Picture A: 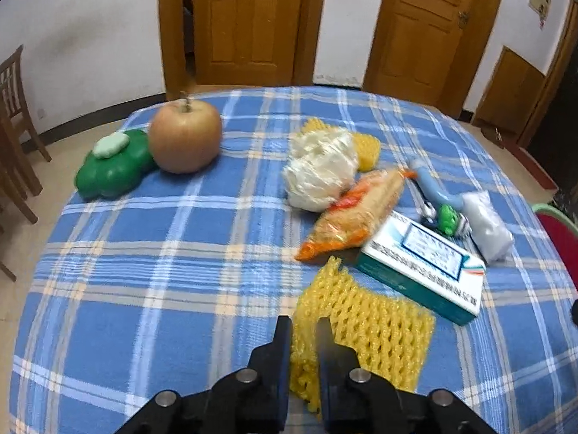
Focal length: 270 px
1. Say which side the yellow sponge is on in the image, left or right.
right
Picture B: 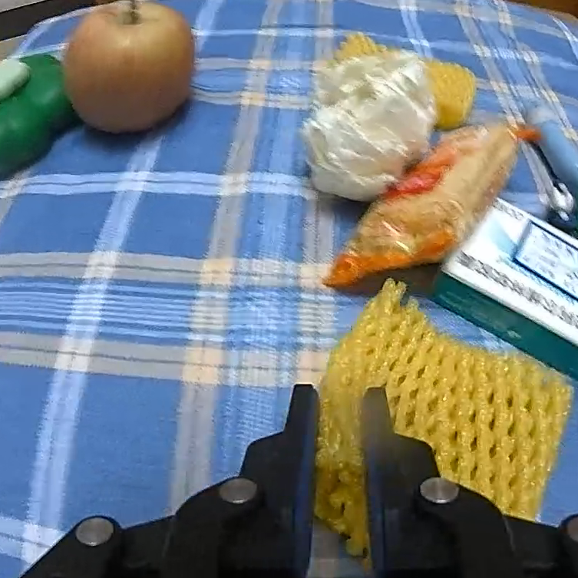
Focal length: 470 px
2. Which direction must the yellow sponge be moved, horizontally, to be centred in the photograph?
left
